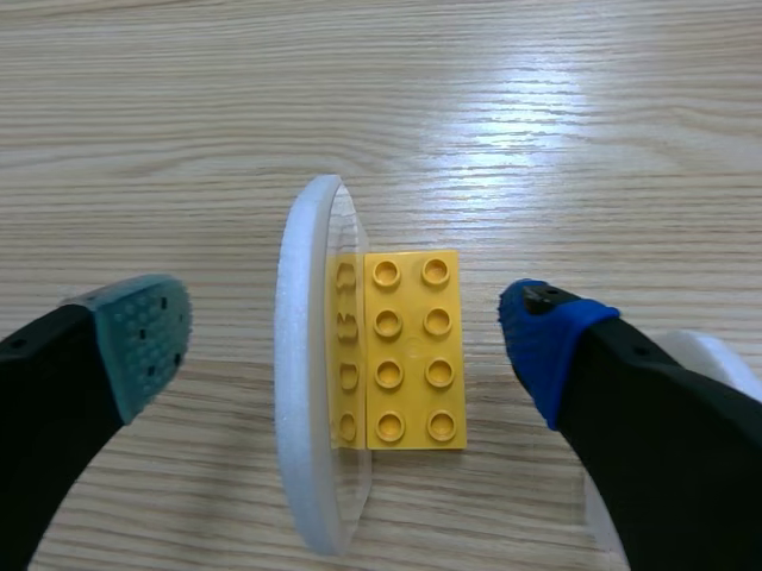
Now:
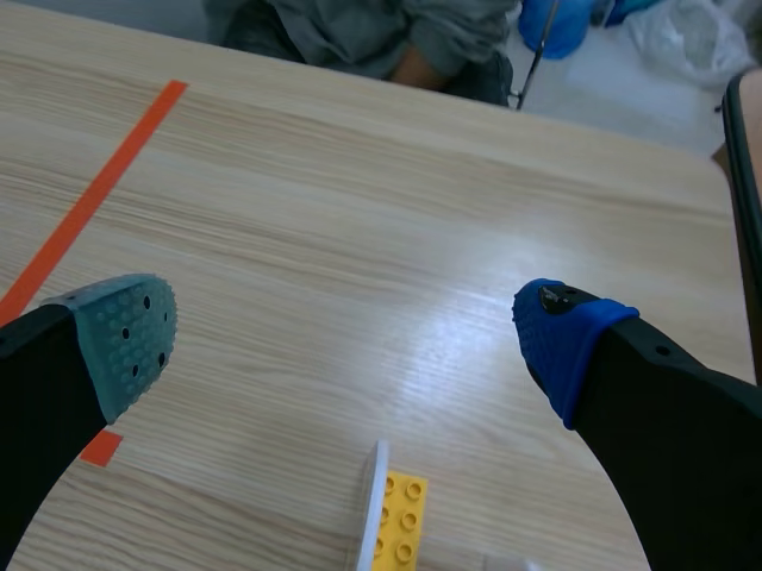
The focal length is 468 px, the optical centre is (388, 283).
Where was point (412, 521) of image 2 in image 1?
[444, 322]
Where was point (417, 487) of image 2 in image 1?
[439, 265]
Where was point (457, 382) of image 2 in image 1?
[475, 92]
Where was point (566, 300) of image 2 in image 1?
on the gripper
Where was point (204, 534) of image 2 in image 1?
[144, 413]
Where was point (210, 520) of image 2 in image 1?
hidden
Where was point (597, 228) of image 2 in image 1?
out of view
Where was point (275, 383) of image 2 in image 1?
[188, 179]
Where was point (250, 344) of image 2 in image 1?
[137, 134]
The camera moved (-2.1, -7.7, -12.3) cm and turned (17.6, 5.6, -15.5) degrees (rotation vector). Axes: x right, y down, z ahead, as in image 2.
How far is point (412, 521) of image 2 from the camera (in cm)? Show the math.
In image 1: (444, 322)
Lens distortion: small
With the camera's turn undone = (444, 322) rotated by (-17.6, -5.6, 15.5) degrees = (367, 482)
Disparity in x = 367 − 412 = -45 px
Pixels from centre = 367 − 388 = -21 px
Depth = (focal length × move right − pixels from centre × move ahead) / disparity = (468 × (-2.1) − (-21) × (-12.3)) / (-45) = (-982.8 − 258.3) / (-45) = -1241.1 / (-45) = 27.6 cm
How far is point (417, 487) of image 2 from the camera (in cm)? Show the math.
In image 1: (439, 265)
Lens distortion: small
With the camera's turn undone = (439, 265) rotated by (-17.6, -5.6, 15.5) degrees = (377, 419)
Disparity in y = 419 − 487 = -68 px
Pixels from centre = 419 − 283 = 136 px
Depth = (focal length × move down − pixels from centre × move ahead) / disparity = (468 × (-7.7) − 136 × (-12.3)) / (-68) = (-3603.6 − (-1672.8)) / (-68) = -1930.8 / (-68) = 28.4 cm
